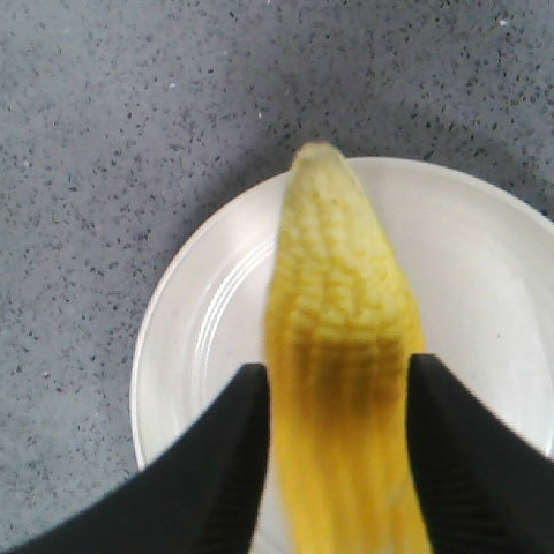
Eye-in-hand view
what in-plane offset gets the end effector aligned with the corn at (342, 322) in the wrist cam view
right: 0.001 metres; up: 0.009 metres
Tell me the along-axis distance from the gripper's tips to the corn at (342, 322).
0.017 metres
